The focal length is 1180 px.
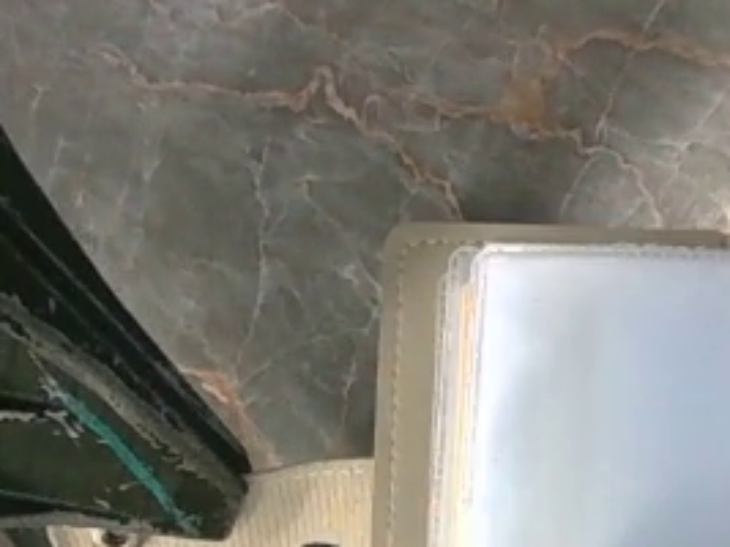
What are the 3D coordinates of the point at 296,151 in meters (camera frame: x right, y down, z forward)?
(-0.013, -0.024, 0.253)

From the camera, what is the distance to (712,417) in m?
0.185

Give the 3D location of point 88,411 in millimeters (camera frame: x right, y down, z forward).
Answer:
(-42, 22, 190)

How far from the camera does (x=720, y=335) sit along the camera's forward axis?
186 mm

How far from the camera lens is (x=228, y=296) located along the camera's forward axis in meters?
0.258

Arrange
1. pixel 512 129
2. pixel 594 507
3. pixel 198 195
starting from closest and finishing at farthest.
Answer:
pixel 594 507 → pixel 512 129 → pixel 198 195

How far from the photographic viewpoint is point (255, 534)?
0.213 meters

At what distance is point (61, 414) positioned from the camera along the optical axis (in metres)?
0.190

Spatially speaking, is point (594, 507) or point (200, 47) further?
point (200, 47)

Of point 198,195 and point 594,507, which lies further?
point 198,195

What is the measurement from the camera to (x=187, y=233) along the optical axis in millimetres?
266

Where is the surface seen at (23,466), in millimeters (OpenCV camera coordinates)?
(-53, 31, 196)

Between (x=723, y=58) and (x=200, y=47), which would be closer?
(x=723, y=58)

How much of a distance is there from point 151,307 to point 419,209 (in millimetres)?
69

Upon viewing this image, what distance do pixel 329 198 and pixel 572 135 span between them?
54mm

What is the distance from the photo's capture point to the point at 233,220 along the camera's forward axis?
0.852 feet

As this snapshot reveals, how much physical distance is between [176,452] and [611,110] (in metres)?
0.098

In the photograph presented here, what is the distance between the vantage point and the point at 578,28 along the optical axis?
222 mm

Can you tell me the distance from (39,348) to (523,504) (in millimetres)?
79

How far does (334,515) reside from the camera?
8.33 inches

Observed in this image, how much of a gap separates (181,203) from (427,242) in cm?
7.8

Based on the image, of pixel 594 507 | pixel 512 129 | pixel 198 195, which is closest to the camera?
pixel 594 507

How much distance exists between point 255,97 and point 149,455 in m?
0.092
